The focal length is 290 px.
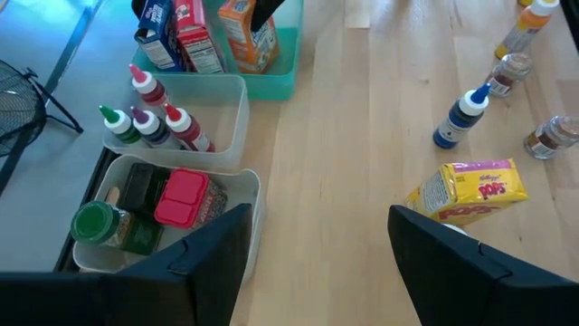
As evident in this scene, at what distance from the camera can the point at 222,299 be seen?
0.251 feet

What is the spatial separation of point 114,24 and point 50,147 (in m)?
0.917

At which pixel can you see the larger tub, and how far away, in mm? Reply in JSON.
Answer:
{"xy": [246, 196], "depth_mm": 407}

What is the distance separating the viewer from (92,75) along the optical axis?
169.4 centimetres

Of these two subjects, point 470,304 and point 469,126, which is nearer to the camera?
point 470,304

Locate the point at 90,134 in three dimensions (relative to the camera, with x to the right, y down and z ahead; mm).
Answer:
(-1048, -164, 1509)

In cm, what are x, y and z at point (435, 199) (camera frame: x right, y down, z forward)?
(14.6, 3.4, 29.6)

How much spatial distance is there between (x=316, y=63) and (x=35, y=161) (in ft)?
5.443

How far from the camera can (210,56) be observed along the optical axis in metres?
0.423

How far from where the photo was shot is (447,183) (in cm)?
27.6

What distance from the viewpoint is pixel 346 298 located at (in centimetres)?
35.2

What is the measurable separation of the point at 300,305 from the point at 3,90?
1.672 metres

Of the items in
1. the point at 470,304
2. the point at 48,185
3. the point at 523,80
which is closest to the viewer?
the point at 470,304

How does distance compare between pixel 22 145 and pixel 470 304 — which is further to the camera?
pixel 22 145

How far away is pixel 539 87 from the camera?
0.448 metres

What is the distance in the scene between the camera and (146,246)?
36.4 centimetres

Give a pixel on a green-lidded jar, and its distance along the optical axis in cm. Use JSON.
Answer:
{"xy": [93, 222], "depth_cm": 29.9}

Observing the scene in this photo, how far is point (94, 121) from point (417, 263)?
1.837m

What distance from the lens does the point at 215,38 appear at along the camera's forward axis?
43.2 cm

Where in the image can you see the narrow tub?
(230,136)

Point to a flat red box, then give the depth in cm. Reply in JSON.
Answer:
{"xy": [181, 196], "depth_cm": 33.1}
